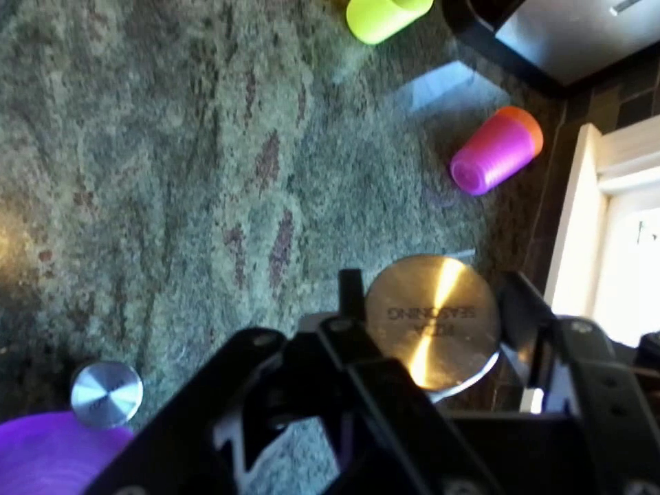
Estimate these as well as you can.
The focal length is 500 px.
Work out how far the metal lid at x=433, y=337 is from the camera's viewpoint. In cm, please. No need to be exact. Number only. 15
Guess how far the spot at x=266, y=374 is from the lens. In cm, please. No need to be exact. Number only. 11
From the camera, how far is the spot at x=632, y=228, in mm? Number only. 612
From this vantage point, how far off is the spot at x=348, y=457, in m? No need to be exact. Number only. 0.10
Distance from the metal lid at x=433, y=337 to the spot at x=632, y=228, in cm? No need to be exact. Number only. 57
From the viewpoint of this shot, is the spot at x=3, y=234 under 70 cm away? Yep.
